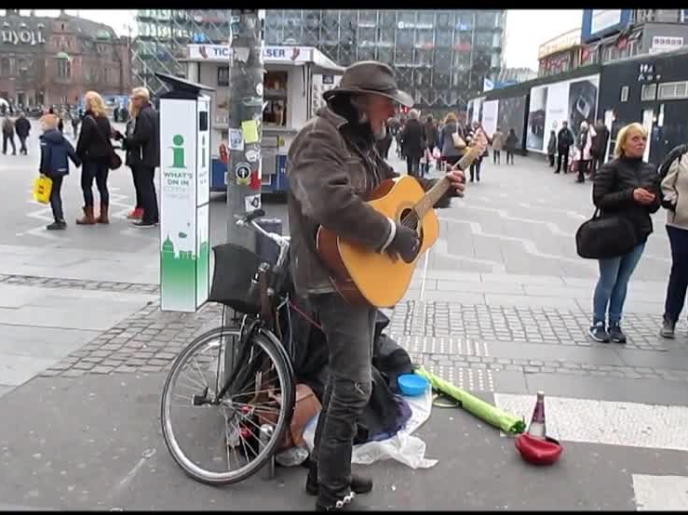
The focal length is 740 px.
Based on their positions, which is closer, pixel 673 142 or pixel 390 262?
pixel 390 262

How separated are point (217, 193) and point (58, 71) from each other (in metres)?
10.8

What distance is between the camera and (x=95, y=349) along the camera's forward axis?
499 cm

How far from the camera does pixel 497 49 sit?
11.9 feet

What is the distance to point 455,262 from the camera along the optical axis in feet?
28.6

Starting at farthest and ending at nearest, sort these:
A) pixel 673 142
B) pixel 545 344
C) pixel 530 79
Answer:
pixel 530 79 → pixel 673 142 → pixel 545 344

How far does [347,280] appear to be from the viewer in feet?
9.45

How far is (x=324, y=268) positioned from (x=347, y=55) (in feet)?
5.91

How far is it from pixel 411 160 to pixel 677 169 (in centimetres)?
1169

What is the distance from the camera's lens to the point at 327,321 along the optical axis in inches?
117

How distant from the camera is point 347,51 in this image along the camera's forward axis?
4.09 meters

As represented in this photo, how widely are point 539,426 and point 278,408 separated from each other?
131cm

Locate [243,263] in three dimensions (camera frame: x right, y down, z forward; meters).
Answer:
(-0.46, 0.03, 3.38)

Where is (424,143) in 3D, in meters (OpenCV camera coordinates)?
(1.86, -2.62, 16.98)

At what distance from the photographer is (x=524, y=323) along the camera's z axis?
615 centimetres

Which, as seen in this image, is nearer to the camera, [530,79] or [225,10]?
[225,10]

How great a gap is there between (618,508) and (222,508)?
169 centimetres

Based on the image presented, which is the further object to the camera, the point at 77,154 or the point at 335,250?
the point at 77,154

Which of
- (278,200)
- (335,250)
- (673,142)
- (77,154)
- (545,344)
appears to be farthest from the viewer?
(673,142)

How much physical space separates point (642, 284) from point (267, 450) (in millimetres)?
5678

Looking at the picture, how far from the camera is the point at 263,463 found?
3256 millimetres

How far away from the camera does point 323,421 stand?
326cm

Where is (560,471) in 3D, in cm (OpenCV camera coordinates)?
(103, 102, 351)
